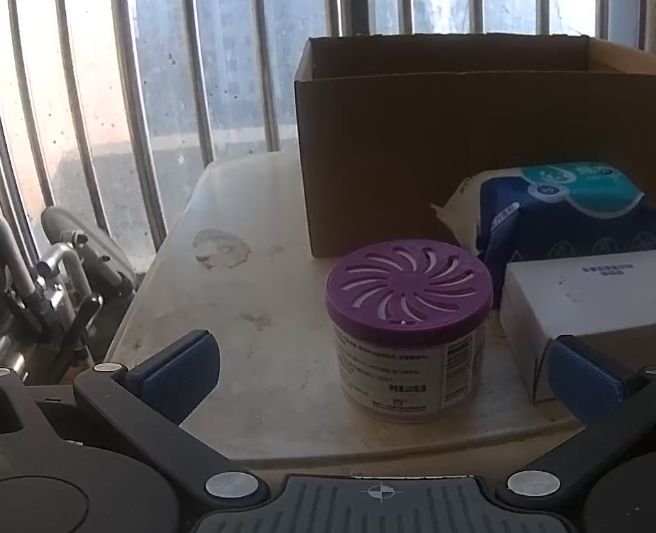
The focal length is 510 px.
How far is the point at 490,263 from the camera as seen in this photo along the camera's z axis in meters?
0.261

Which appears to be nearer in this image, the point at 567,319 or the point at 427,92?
the point at 567,319

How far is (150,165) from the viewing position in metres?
1.010

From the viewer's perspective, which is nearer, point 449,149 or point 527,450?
point 527,450

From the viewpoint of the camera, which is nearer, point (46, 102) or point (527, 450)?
point (527, 450)

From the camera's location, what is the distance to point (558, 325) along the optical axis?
20.1 cm

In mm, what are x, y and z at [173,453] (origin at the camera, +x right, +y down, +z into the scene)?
(-24, 29, 73)

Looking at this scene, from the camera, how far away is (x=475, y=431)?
0.686 ft

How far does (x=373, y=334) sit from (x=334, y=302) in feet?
0.080

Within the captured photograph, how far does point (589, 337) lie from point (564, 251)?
2.86 inches

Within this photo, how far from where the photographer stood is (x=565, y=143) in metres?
0.299

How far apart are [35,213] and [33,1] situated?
498 mm

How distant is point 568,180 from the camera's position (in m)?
0.266

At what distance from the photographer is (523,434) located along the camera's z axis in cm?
20.2

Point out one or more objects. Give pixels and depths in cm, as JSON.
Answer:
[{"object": "table", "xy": [219, 315], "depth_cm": 29.7}, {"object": "cardboard box", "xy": [507, 151], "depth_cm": 30.2}]

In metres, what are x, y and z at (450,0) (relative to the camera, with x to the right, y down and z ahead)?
(0.218, -0.490, 0.839)

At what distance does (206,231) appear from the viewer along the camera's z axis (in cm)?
38.8

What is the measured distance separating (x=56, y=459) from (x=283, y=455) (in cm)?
15.1
